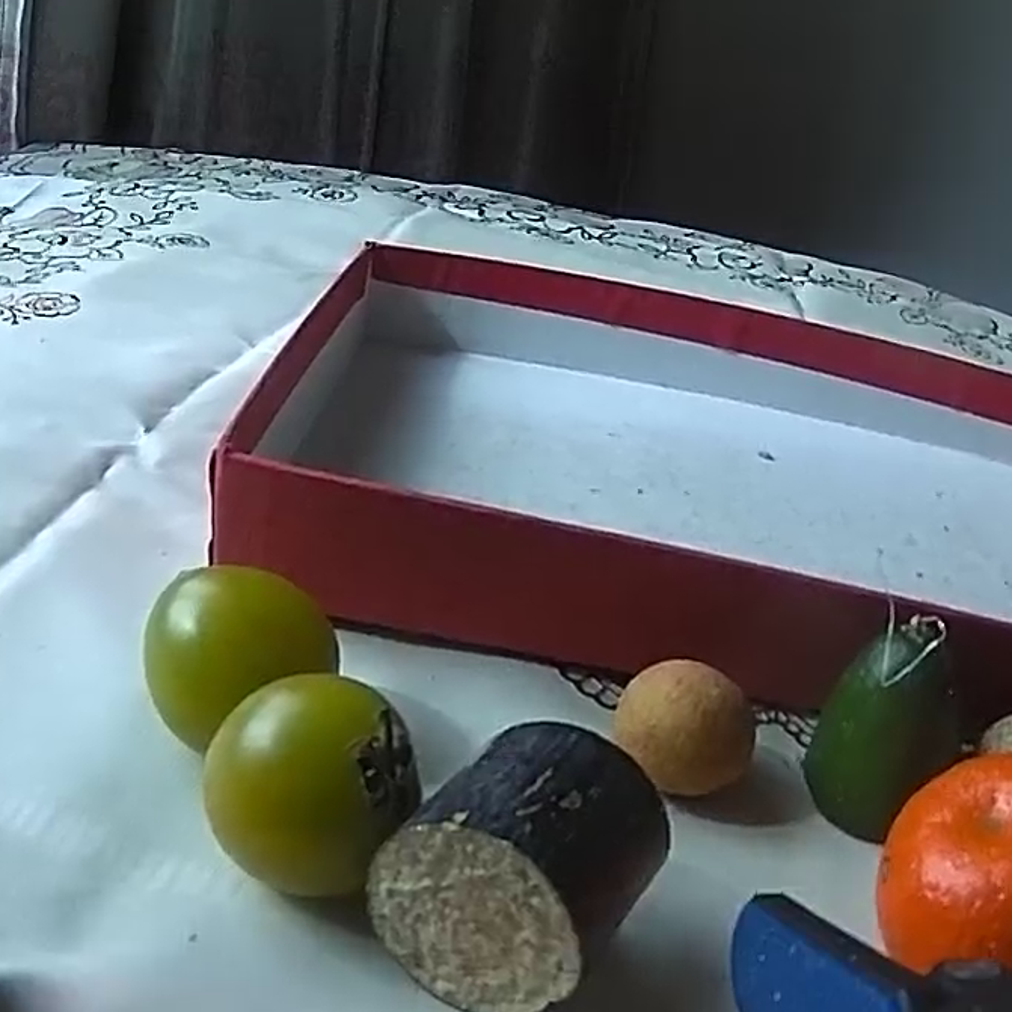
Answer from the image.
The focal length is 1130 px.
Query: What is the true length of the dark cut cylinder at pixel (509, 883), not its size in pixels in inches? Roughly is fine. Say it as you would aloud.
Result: two inches
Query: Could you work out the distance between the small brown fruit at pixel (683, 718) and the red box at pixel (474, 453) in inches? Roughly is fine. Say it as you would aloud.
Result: six inches
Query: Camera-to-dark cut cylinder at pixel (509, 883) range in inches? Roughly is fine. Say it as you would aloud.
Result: six inches
